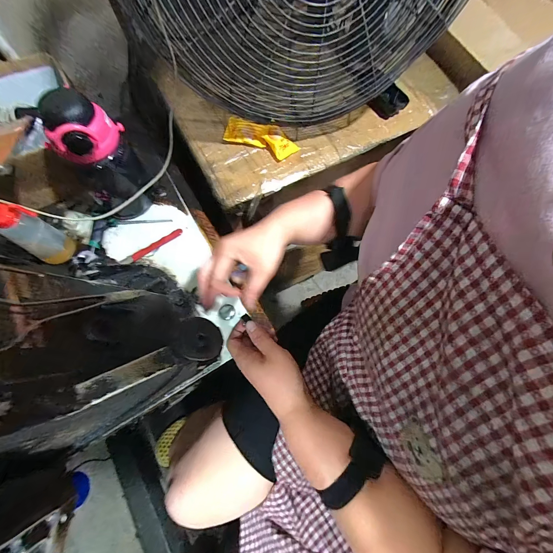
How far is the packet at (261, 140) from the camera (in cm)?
47.8
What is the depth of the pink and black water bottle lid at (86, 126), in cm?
33.5
